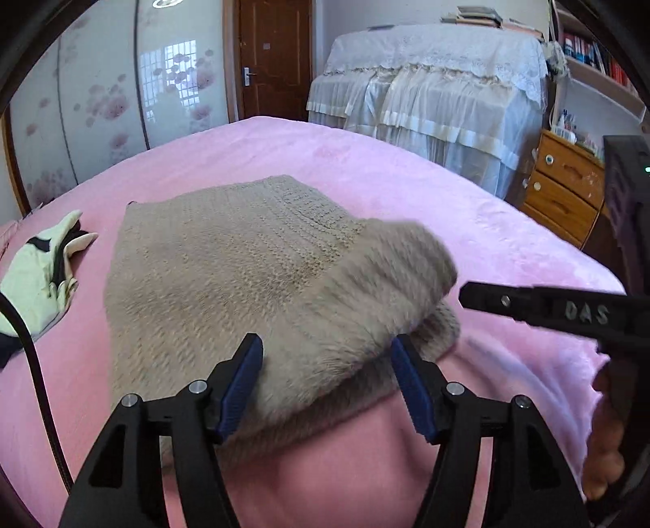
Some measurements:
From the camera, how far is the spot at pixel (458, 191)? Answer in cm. 44.3 centimetres
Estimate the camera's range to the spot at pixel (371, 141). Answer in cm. 67.2 centimetres
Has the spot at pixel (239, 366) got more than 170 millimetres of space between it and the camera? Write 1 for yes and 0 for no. 0
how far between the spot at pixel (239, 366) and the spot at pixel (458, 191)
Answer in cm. 51.7 centimetres
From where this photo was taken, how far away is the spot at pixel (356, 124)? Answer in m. 1.232 metres
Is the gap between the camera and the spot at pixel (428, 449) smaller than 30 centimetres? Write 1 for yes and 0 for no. 1
